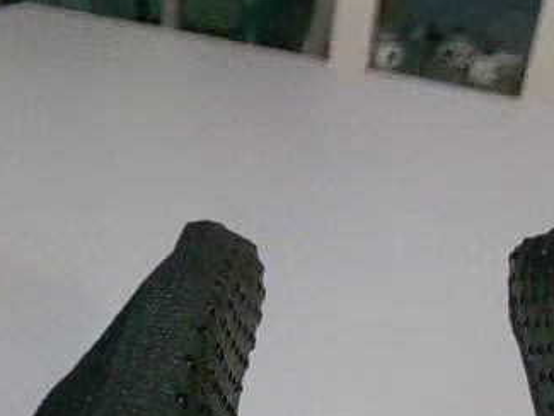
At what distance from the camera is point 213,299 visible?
0.256 feet

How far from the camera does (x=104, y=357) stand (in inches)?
2.74

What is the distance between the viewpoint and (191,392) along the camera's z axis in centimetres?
6.8

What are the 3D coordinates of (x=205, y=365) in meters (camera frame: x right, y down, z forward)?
(-0.007, 0.016, 0.073)

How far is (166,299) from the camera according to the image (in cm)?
7.7

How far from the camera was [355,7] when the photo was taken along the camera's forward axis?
95.7cm

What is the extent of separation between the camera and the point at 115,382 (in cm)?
6.6

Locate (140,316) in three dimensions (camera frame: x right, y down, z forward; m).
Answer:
(-0.014, 0.011, 0.074)

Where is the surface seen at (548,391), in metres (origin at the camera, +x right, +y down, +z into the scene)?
(0.036, 0.024, 0.089)

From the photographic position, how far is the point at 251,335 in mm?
100

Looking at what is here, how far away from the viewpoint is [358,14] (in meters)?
0.96

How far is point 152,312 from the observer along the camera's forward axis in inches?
2.94
